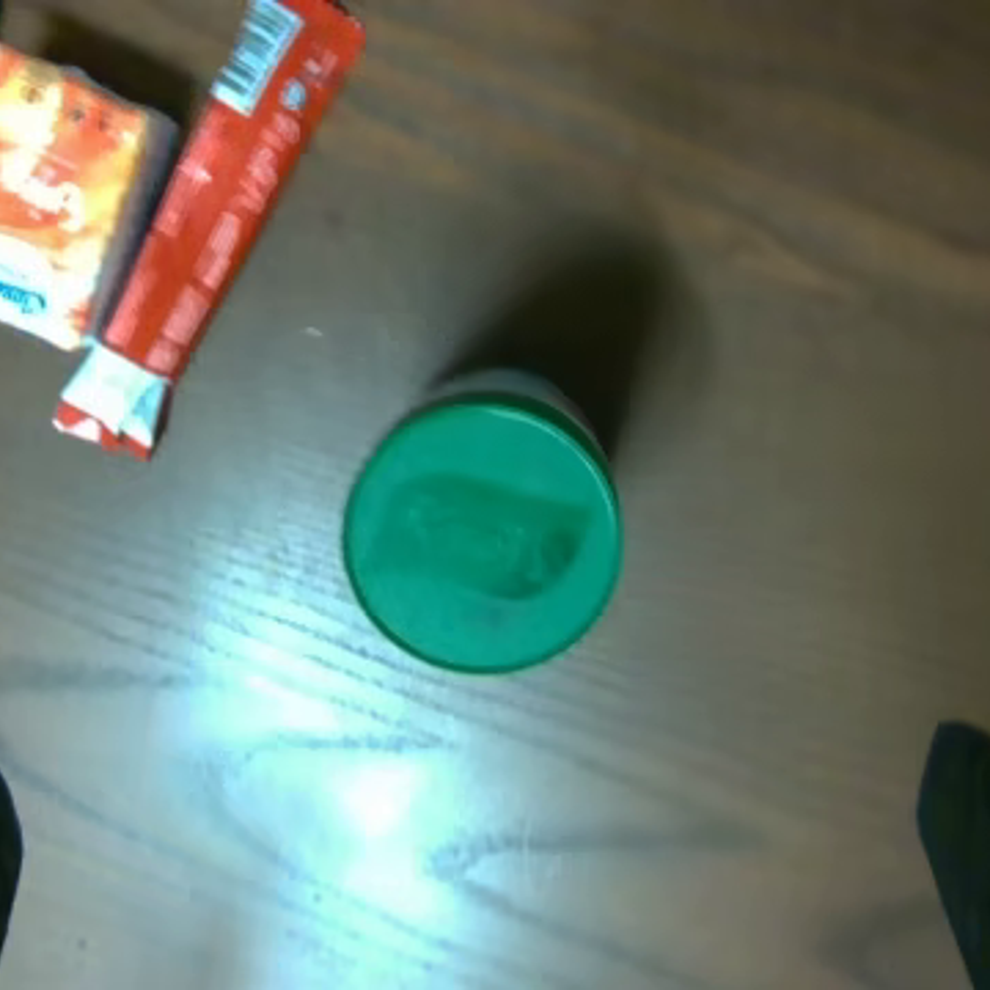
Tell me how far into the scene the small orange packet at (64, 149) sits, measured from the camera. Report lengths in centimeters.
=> 25.2
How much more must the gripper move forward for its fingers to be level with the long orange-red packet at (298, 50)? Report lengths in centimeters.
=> 21.7
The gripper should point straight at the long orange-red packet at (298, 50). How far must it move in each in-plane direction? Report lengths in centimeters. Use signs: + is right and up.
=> -4.4, 8.0
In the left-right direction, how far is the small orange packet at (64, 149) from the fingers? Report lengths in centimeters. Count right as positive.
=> -11.0
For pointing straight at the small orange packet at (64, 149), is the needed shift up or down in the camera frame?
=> up
